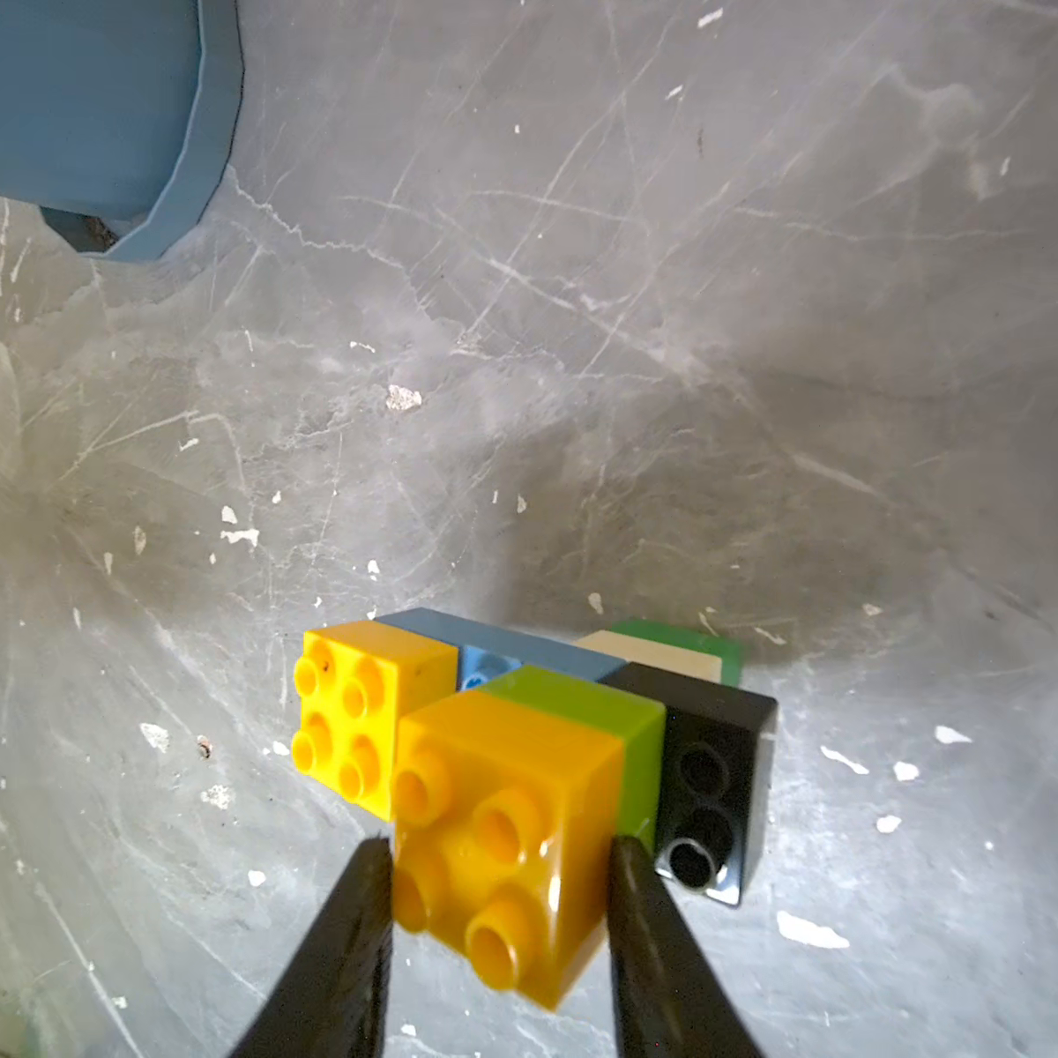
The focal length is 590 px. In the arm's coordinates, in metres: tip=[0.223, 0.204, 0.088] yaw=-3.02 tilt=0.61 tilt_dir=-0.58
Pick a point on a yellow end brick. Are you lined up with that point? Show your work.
Yellow end brick: at (503, 807)
Going straight down, the gripper lands at: (496, 868)
Error right in the image ≈ 0.009 m
Error up in the image ≈ 0.019 m
Image right, in the arm's axes = (cos(yaw), sin(yaw)) = (cos(-3.02), sin(-3.02)) = (-0.993, -0.121)
Image up, in the arm's axes = (-sin(yaw), cos(yaw)) = (0.121, -0.993)
Move = error right × image right + error up × image up = 0.009 × (-0.993, -0.121) + 0.019 × (0.121, -0.993) = (-0.007, -0.020) m
New position = tip + move = (0.223, 0.204) + (-0.007, -0.020) = (0.216, 0.184) m
Length of the move = √((-0.007)² + (-0.020)²) = 0.021 m
Lined up (within 0.02 m)? 0.021 ≥ 0.02, so no
